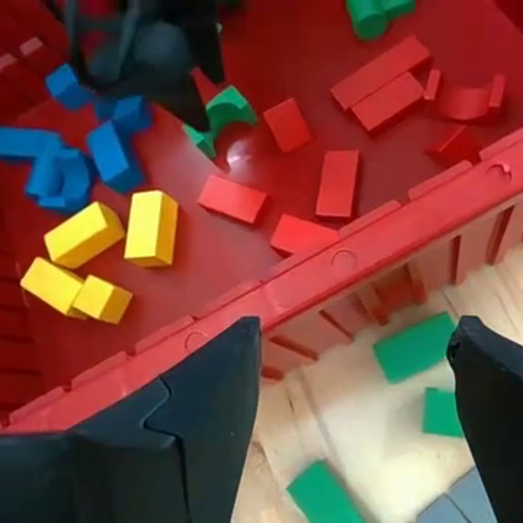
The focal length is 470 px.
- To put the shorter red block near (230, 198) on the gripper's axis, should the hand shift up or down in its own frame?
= down
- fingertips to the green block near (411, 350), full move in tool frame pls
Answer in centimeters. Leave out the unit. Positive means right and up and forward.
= [+5.7, -13.2, +20.7]
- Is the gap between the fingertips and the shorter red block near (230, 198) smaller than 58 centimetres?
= Yes
